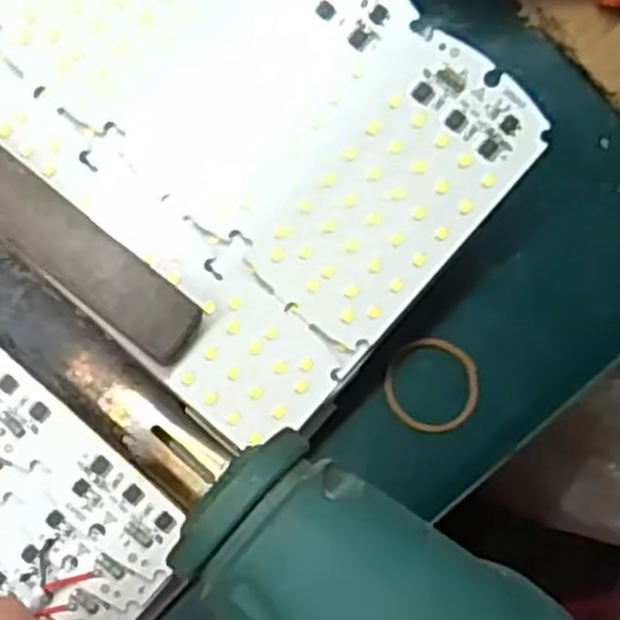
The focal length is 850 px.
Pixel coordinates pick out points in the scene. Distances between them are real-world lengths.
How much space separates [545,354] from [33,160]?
0.181 meters

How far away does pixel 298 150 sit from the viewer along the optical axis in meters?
0.270

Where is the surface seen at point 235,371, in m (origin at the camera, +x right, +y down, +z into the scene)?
(-0.023, 0.019, 0.257)

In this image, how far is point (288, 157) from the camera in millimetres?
269

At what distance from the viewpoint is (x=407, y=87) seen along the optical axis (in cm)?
27.4

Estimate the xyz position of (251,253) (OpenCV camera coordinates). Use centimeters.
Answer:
(-1.9, -1.6, 26.3)

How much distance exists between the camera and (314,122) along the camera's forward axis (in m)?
0.272

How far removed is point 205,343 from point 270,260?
3.1 centimetres

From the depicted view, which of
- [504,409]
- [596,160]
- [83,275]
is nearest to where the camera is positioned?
[83,275]

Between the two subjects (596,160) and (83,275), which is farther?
(596,160)

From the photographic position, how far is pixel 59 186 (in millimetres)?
260

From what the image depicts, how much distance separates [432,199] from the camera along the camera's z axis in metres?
0.270

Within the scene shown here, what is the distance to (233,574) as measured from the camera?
10.9 cm

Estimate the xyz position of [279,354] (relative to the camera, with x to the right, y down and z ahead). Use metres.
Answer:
(-0.010, 0.014, 0.258)

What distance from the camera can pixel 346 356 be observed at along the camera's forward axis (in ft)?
0.857

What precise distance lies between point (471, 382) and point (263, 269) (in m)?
0.088

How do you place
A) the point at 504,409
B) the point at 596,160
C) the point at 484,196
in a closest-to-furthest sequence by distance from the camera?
the point at 484,196 < the point at 504,409 < the point at 596,160

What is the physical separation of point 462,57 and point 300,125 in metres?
0.050

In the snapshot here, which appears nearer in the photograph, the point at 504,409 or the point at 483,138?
the point at 483,138

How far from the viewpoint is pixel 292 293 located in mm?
262

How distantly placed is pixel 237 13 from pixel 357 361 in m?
0.109

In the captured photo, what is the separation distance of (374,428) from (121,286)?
0.103m
